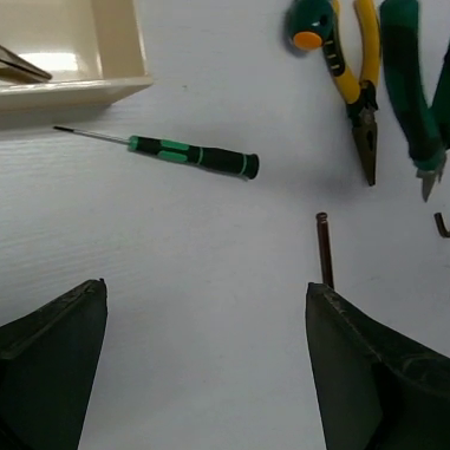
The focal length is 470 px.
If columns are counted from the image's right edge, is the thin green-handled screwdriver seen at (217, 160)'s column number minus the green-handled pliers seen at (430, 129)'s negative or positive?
positive

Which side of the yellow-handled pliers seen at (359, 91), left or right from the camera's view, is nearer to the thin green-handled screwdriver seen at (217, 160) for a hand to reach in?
left

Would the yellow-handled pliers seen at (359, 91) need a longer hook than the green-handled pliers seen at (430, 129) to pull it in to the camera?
yes

